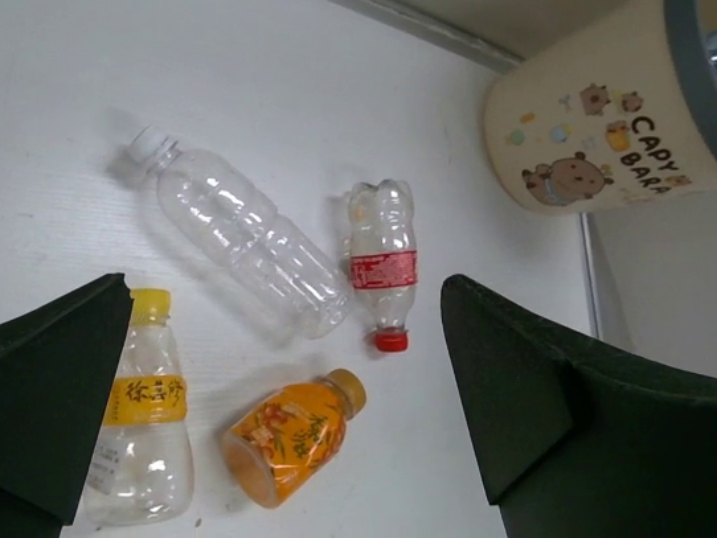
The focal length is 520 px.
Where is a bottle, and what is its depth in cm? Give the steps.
Location: (290, 435)
Edges: (238, 480), (358, 378)
Apparent span = √((358 - 238)² + (480 - 378)²) = 157 px
Physical span ≈ 12.2 cm
Depth = focal length × physical span / apparent span = 520 × 12.2 / 157 = 40.4 cm
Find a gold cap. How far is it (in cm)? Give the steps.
Location: (343, 378)
Edges: (338, 369), (360, 410)
Apparent span = √((360 - 338)² + (410 - 369)²) = 47 px
Physical span ≈ 3.7 cm
Depth = focal length × physical span / apparent span = 520 × 3.7 / 47 = 40.9 cm
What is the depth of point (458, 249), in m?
0.588
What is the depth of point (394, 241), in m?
0.467
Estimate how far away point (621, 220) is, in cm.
77.3
